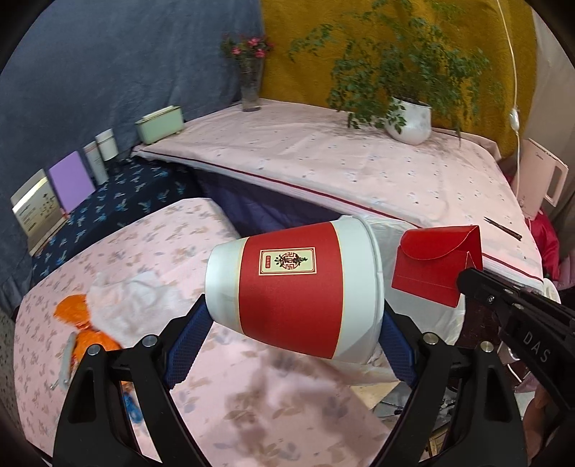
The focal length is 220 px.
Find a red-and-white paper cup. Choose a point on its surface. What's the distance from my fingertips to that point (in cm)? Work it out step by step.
Where the fingertips would meet: at (287, 291), depth ≈ 13.1 cm
Red-and-white paper cup: at (293, 293), depth ≈ 9.9 cm
Forward = object depth - fingertip depth = 9.9 - 13.1 = -3.2 cm
Right of the fingertips ≈ 0.3 cm
Down from the fingertips ≈ -0.7 cm
Straight-line distance = √(forward² + right² + down²) = √((-3.2)² + 0.3² + (-0.7)²) = 3.3 cm
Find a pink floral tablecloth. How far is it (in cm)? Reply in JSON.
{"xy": [187, 252], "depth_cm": 33.6}
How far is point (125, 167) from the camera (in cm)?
76.5
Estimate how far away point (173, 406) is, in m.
0.044
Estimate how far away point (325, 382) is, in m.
0.190
